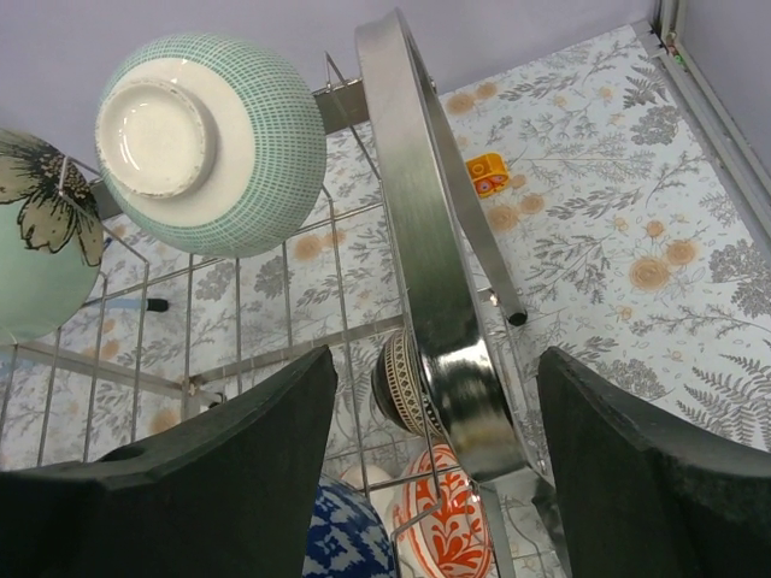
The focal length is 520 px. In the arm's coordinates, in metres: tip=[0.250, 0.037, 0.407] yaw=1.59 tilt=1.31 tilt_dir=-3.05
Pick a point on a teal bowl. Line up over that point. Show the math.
Teal bowl: at (12, 246)
Going straight down, the gripper lands at: (434, 358)
Error right in the image ≈ -0.217 m
Error up in the image ≈ 0.079 m
Image right, in the arm's axes = (cos(yaw), sin(yaw)) = (cos(1.59), sin(1.59)) = (-0.019, 1.000)
Image up, in the arm's axes = (-sin(yaw), cos(yaw)) = (-1.000, -0.019)
Move = error right * image right + error up * image up = -0.217 * (-0.019, 1.000) + 0.079 * (-1.000, -0.019) = (-0.075, -0.219) m
New position = tip + move = (0.250, 0.037) + (-0.075, -0.219) = (0.175, -0.182) m
Distance to move = sqrt((-0.075)^2 + (-0.219)^2) = 0.231 m
Lined up before the move (within 0.02 m)? 0.231 >= 0.02, so no
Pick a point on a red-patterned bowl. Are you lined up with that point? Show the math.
Red-patterned bowl: at (445, 544)
Going straight down, the gripper lands at: (434, 358)
Error right in the image ≈ -0.086 m (measured in the arm's xy plane; from this camera angle, the point appears right of the landing spot)
Error up in the image ≈ -0.055 m
Image right, in the arm's axes = (cos(yaw), sin(yaw)) = (cos(1.59), sin(1.59)) = (-0.019, 1.000)
Image up, in the arm's axes = (-sin(yaw), cos(yaw)) = (-1.000, -0.019)
Move = error right * image right + error up * image up = -0.086 * (-0.019, 1.000) + (-0.055) * (-1.000, -0.019) = (0.057, -0.085) m
New position = tip + move = (0.250, 0.037) + (0.057, -0.085) = (0.307, -0.048) m
Distance to move = sqrt(0.057^2 + (-0.085)^2) = 0.102 m
Lined up (within 0.02 m)? 0.102 >= 0.02, so no
